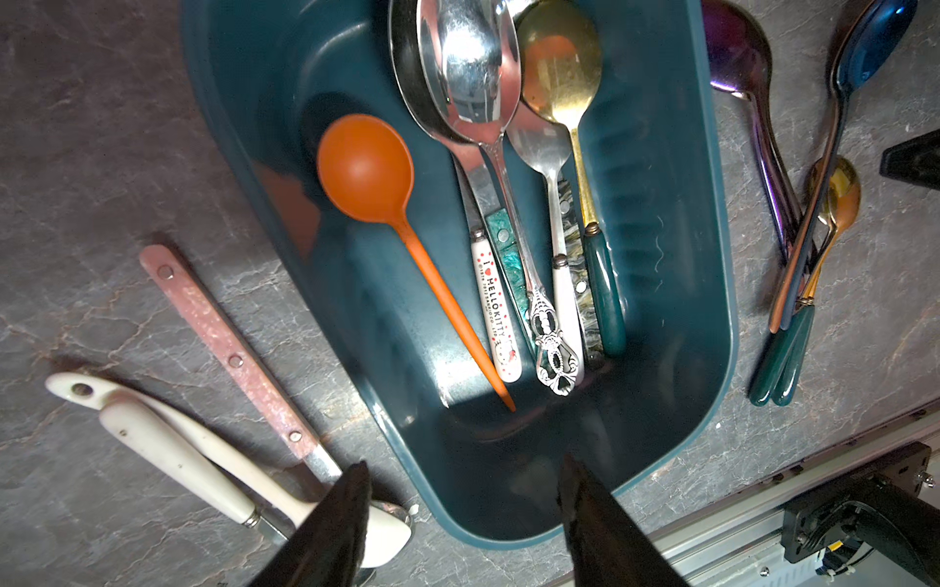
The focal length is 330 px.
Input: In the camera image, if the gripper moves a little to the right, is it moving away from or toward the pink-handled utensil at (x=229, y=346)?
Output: away from
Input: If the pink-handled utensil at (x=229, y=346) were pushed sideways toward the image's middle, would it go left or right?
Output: right
